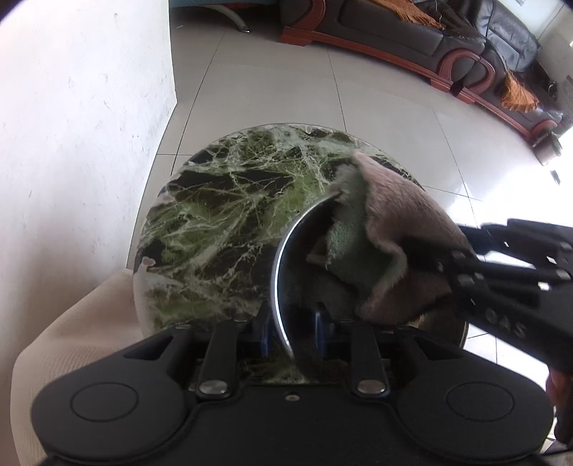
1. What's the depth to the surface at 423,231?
13.7 cm
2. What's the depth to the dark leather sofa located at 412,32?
103.1 cm
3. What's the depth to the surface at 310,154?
24.3 cm
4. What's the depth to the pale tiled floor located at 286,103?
98.5 cm
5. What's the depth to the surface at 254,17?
119.9 cm
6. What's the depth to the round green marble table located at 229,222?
19.9 cm
